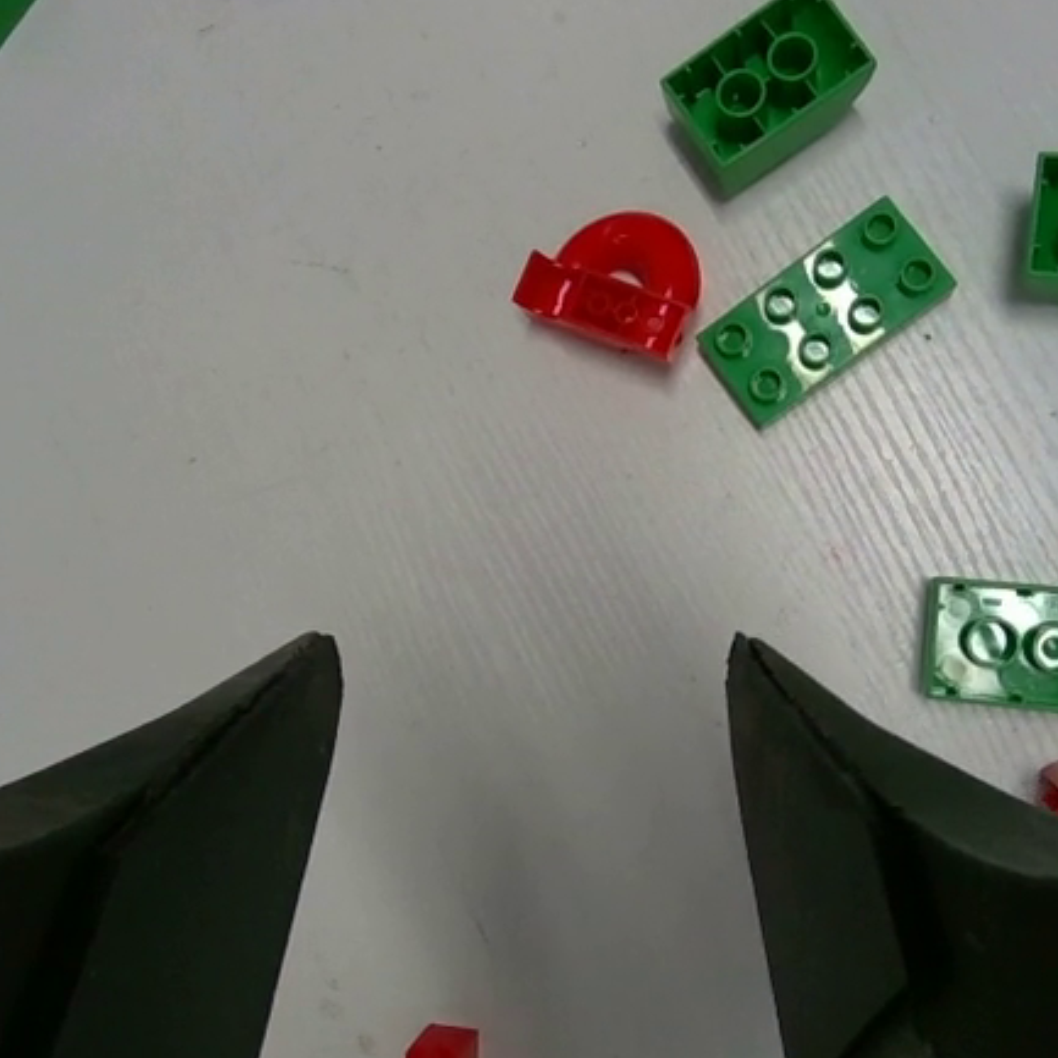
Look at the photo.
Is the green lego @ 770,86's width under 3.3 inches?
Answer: yes
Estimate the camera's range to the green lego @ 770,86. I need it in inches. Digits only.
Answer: 10.2
